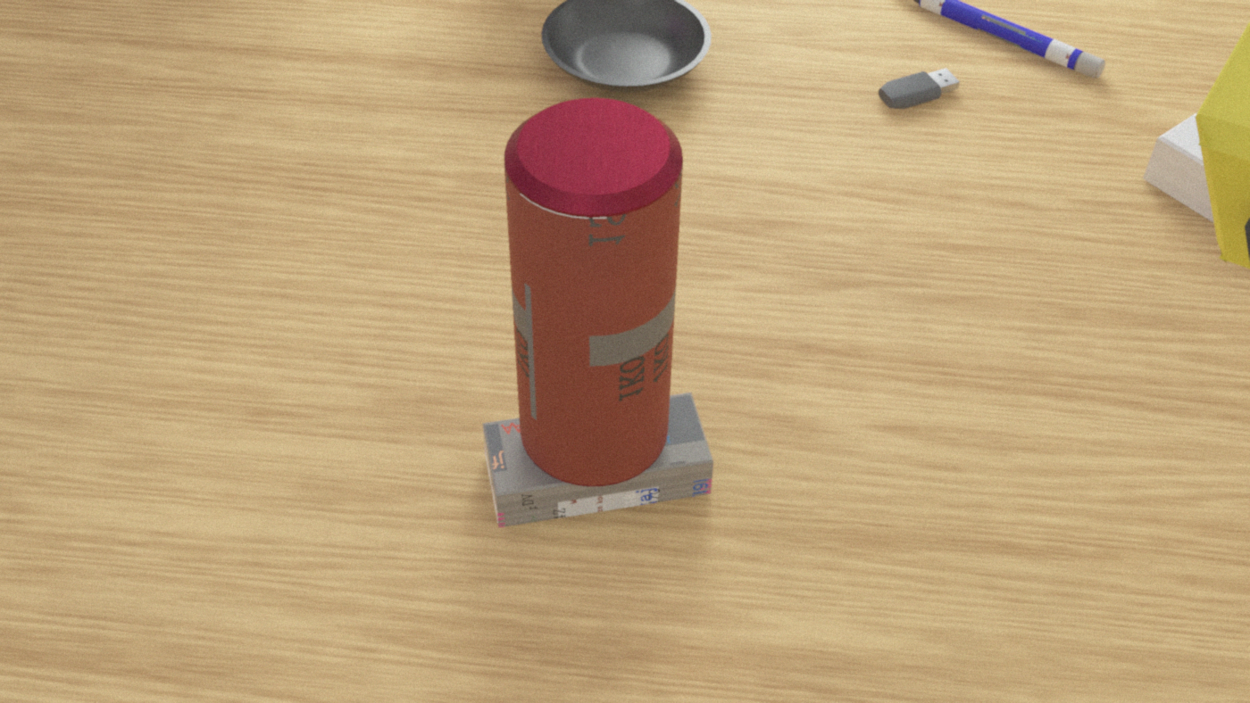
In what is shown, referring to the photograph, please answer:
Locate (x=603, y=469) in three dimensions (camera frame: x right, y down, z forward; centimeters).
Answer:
(-0.7, 4.1, 49.8)

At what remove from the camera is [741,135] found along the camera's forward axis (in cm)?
67.7

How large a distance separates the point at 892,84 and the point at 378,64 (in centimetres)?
24.9

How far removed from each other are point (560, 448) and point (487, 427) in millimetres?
45

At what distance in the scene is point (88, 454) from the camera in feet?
1.78

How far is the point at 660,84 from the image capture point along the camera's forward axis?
26.68 inches

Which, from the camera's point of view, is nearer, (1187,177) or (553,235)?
(553,235)

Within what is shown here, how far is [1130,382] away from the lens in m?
0.57

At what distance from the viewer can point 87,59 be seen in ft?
2.33

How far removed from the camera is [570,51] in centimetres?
71.1

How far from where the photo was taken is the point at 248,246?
62.1cm

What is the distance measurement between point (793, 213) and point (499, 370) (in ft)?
0.51

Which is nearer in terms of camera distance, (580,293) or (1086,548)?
(580,293)

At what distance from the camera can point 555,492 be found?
0.51 metres

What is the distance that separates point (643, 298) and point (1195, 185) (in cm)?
31.6

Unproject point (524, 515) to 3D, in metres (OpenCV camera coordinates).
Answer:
(-0.036, 0.058, 0.519)

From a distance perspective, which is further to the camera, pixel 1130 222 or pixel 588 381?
pixel 1130 222
